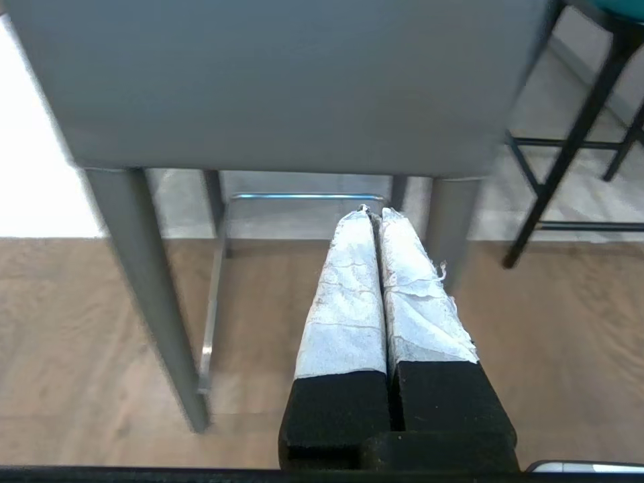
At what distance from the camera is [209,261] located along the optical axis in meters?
1.042

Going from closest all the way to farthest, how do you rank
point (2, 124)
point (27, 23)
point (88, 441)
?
point (27, 23) < point (88, 441) < point (2, 124)

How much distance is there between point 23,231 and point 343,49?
110.6cm

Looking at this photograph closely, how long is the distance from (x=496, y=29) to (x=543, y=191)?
71.0cm

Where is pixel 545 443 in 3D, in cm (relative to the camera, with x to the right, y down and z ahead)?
(39.6, 35.8, 75.1)

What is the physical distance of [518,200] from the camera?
1.222 metres

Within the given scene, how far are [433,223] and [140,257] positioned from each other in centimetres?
31.0

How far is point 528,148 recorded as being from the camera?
1.411 m

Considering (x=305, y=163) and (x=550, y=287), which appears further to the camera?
(x=550, y=287)

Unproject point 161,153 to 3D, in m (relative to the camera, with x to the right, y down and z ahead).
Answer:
(-0.137, -0.076, 0.377)

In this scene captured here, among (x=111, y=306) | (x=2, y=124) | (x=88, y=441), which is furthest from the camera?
(x=2, y=124)

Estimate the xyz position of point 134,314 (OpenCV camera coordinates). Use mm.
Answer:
(-396, 154, 933)

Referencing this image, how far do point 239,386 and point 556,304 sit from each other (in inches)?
27.99

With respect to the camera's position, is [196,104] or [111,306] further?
[111,306]

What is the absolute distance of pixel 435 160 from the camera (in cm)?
37.9

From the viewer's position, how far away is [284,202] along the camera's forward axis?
1.198 meters

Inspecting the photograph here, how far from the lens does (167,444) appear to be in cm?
74.9

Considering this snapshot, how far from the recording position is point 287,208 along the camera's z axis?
1182 mm

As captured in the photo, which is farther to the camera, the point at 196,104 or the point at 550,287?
the point at 550,287

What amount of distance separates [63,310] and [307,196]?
62.1 centimetres

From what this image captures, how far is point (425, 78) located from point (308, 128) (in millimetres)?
99

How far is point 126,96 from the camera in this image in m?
0.342

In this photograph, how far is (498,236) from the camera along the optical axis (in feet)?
3.670
